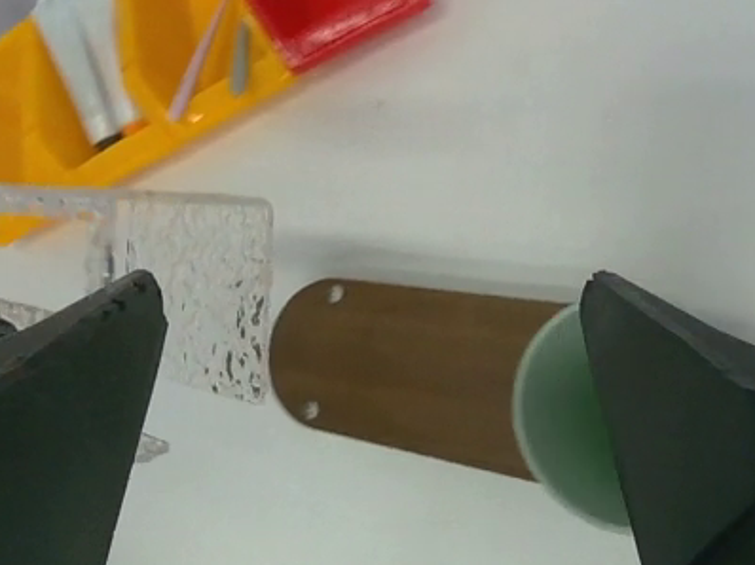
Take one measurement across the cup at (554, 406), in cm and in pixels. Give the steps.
Physical span ≈ 6.8 cm
Opposite edges: (537, 333), (581, 515)
Apparent span = √((581 - 537)² + (515 - 333)²) = 187 px
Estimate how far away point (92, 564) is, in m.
0.11
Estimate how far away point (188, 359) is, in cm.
30.4
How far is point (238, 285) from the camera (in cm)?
29.7
